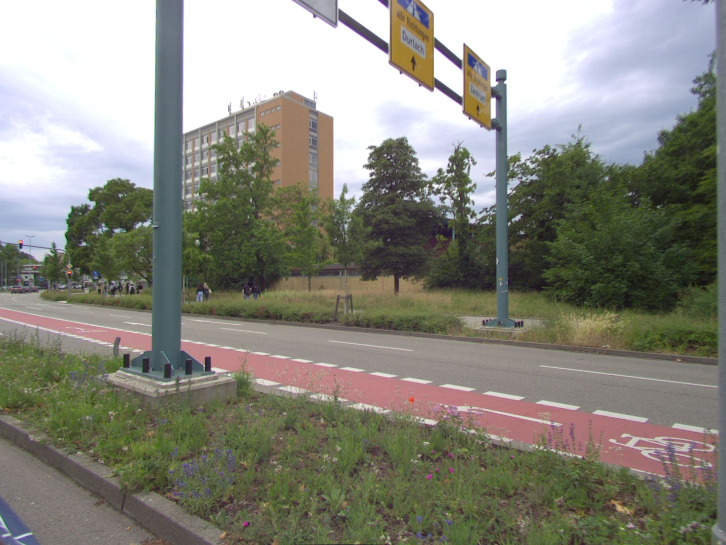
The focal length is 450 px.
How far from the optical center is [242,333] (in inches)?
648

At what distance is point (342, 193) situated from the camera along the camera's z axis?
60.2 ft

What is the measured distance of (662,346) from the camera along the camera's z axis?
1076 centimetres

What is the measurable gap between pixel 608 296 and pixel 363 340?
36.6 ft

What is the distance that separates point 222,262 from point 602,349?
3432 centimetres

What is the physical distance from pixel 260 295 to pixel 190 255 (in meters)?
5.23

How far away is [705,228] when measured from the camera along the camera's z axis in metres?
23.7

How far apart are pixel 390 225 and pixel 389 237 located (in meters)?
1.34

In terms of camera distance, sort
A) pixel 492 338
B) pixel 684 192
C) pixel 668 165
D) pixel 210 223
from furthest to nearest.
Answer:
pixel 210 223 → pixel 668 165 → pixel 684 192 → pixel 492 338

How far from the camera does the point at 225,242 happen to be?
145 ft

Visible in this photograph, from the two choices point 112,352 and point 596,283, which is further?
point 596,283

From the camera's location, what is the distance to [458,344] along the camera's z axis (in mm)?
13161

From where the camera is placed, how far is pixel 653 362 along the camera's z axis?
10010 mm

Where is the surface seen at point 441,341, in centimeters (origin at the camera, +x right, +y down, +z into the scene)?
(236, 204, 1388)

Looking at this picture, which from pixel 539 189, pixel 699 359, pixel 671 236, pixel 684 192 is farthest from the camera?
pixel 539 189

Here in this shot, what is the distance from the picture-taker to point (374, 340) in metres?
14.1

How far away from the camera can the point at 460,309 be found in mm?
22688

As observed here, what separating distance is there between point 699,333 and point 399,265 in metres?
19.8

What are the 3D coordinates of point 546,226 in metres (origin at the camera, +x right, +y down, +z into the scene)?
(12.32, -3.03, 31.10)

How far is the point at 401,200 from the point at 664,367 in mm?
23444

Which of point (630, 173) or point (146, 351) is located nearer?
point (146, 351)

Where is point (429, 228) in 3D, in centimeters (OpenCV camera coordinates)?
(451, -290, 3108)

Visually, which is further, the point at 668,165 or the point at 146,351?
the point at 668,165
